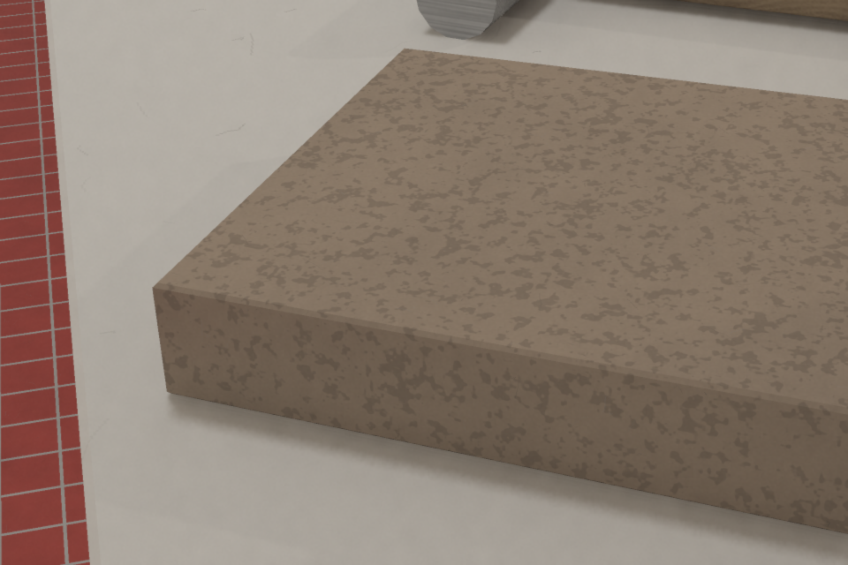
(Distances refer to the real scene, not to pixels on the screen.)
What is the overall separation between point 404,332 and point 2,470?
1.14 m

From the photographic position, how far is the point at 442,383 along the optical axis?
10.99 inches

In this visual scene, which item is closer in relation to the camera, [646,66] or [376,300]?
[376,300]

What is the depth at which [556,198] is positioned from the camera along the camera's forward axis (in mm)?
319

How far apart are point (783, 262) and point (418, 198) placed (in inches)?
3.02

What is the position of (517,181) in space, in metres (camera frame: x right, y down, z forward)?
(0.020, -0.022, 0.327)

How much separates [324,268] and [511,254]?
0.04m

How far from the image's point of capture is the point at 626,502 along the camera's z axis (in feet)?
0.90

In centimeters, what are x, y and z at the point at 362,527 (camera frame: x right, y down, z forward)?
(-1.1, 4.3, 26.9)

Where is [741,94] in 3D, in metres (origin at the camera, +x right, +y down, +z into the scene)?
(0.075, -0.044, 0.362)

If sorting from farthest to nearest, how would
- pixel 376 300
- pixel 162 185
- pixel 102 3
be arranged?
1. pixel 102 3
2. pixel 162 185
3. pixel 376 300

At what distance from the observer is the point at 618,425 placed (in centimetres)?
26.9

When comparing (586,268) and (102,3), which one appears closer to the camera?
(586,268)

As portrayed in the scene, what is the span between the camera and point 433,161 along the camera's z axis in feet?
1.10

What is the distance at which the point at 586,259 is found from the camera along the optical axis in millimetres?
296

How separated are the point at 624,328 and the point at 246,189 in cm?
14.0

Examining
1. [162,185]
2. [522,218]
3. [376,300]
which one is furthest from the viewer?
[162,185]

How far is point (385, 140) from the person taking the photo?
34.6cm

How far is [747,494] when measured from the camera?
0.27 metres

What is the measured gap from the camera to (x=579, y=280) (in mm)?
290

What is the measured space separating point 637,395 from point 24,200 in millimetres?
1618

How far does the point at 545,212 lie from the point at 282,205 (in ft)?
0.18

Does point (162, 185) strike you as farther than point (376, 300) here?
Yes
